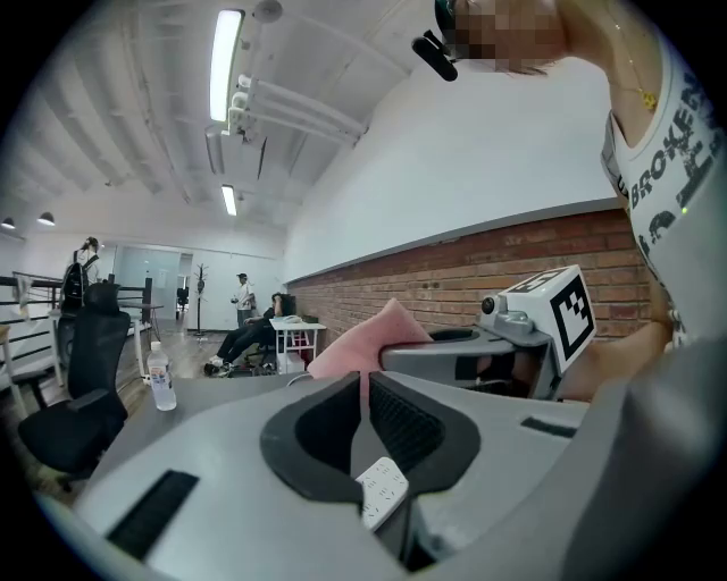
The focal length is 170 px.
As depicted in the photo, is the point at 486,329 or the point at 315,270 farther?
the point at 315,270

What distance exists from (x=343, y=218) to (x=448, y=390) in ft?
5.86

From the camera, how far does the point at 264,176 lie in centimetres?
260.2

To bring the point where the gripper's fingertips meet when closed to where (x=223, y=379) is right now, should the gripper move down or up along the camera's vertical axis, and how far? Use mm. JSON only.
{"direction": "down", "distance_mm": 334}

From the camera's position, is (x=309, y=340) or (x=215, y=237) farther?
(x=215, y=237)

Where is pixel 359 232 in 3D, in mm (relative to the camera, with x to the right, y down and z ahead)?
(-39, -466, 1386)

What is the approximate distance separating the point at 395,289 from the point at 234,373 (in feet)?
7.57

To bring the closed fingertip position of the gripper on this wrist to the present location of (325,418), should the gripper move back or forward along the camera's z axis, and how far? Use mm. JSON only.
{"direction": "back", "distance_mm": 43}

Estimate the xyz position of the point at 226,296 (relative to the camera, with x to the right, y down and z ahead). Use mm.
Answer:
(-3792, 243, 3993)

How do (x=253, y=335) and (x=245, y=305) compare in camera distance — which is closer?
(x=253, y=335)

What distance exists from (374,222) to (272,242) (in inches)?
176.96

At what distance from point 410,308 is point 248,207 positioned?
4.77 meters

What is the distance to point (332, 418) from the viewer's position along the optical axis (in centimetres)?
7.1

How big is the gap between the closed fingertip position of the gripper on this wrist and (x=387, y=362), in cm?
2.0

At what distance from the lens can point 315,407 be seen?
0.207 ft

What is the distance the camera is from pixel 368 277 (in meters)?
1.48

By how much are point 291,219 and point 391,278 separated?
13.962 feet

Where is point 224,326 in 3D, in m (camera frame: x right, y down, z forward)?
(-3.879, 1.066, 3.935)

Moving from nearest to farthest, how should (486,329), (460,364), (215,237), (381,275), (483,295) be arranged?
(460,364), (486,329), (483,295), (381,275), (215,237)

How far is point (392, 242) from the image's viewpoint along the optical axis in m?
1.05

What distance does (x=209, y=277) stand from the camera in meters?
3.75

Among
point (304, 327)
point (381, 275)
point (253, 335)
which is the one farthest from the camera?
point (253, 335)

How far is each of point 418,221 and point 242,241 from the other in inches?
201.66

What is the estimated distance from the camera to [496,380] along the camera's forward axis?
3.89 inches

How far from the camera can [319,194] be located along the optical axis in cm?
248.0

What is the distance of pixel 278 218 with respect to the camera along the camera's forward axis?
173.61 inches

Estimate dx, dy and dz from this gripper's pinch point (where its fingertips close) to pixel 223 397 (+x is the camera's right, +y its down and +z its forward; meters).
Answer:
(-0.501, 0.332, 0.327)
